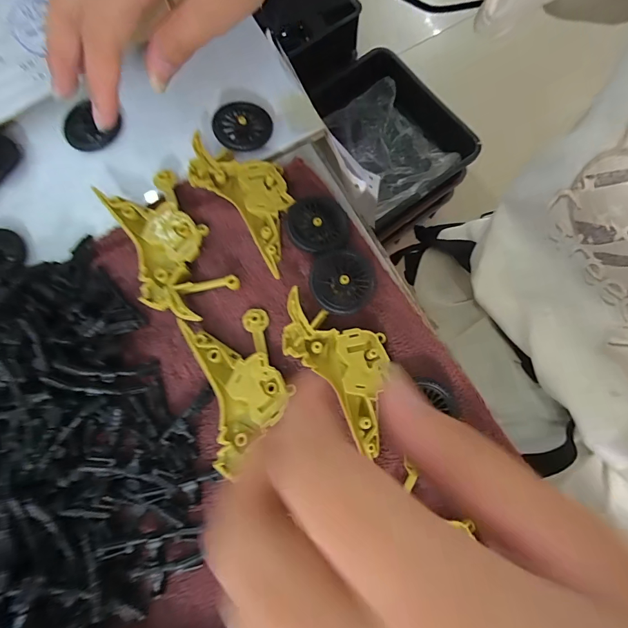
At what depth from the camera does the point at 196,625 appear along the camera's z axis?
18.1 centimetres

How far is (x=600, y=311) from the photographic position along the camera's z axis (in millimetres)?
222

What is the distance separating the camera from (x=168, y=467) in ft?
0.637

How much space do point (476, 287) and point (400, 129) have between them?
2.460 feet

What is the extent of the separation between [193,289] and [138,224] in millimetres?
57

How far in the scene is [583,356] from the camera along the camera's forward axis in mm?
231

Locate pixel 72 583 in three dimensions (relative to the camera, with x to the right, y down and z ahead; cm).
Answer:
(-12.0, 13.4, 18.2)

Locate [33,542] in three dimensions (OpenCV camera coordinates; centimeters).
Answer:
(-13.7, 11.2, 17.9)

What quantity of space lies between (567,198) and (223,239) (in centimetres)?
20.3

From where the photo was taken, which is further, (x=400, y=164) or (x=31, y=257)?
(x=400, y=164)

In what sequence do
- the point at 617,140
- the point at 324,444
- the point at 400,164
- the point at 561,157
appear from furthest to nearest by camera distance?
the point at 400,164 > the point at 561,157 > the point at 617,140 > the point at 324,444

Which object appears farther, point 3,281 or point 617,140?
point 3,281

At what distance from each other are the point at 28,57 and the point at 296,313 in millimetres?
219

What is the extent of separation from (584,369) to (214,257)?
9.48 inches

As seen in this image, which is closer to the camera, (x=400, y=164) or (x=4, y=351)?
(x=4, y=351)

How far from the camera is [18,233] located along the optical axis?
23.7 centimetres

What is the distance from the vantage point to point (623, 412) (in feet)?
0.669

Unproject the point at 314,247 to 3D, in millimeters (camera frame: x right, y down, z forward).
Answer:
(0, -39, 215)

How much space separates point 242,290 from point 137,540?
141mm

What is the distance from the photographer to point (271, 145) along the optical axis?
0.241 metres

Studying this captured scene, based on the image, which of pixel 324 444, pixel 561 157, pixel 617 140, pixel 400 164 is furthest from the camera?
pixel 400 164

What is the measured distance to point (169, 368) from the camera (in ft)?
0.696

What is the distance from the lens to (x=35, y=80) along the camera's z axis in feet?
0.746
